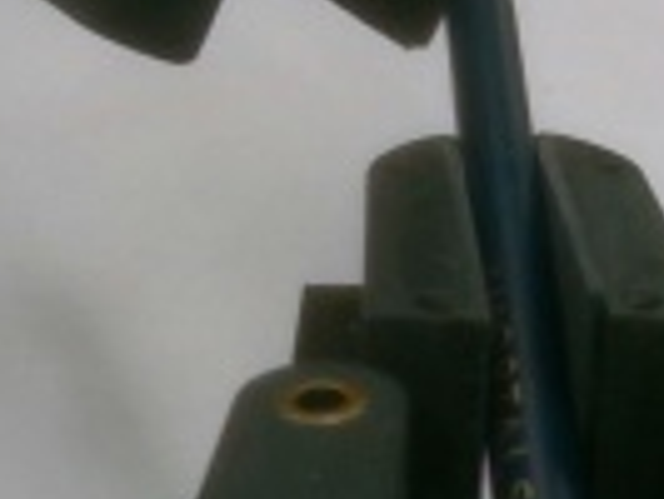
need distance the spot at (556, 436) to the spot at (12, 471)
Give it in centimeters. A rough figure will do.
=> About 21 cm apart.
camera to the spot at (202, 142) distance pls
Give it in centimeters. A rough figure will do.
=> I'd estimate 38 cm.
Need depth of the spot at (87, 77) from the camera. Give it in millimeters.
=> About 418 mm.
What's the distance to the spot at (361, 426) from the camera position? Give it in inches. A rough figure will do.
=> About 3 in.
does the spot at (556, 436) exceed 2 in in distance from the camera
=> yes
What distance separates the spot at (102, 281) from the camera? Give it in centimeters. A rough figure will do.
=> About 32 cm.
